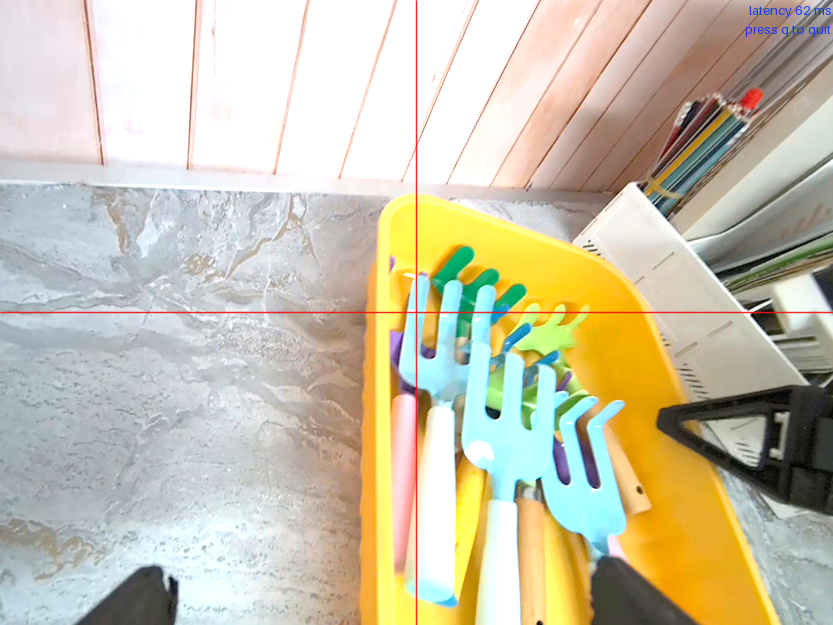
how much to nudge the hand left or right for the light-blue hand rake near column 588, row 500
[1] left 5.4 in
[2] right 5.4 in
2
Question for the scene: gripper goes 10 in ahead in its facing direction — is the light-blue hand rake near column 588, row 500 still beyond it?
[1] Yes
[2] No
2
